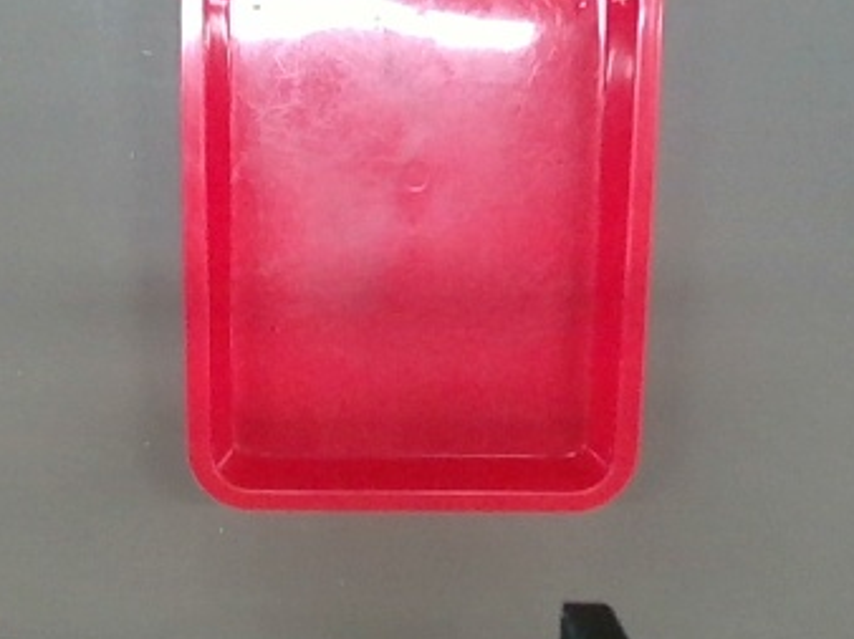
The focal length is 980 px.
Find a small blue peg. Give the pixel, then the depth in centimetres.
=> I don't see any small blue peg in this image.
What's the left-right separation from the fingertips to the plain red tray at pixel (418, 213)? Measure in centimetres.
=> 5.6 cm to the right
